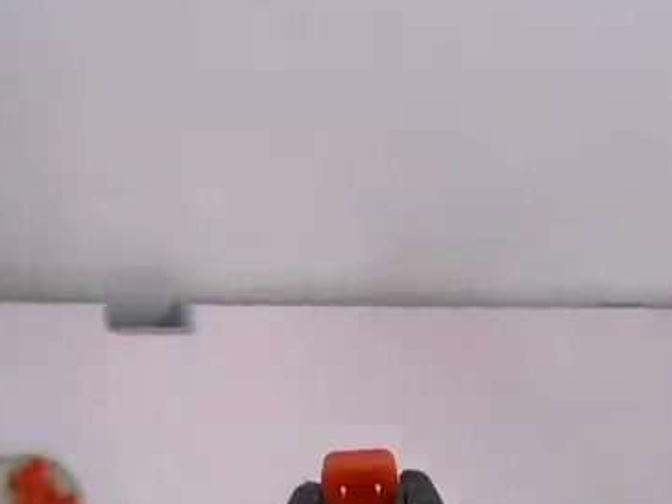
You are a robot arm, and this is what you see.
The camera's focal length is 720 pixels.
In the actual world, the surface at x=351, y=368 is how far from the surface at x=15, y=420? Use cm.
25.8 centimetres
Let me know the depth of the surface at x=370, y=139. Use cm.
56.3 centimetres
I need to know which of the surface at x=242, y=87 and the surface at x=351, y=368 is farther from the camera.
the surface at x=351, y=368
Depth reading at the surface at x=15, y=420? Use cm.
44.7 centimetres
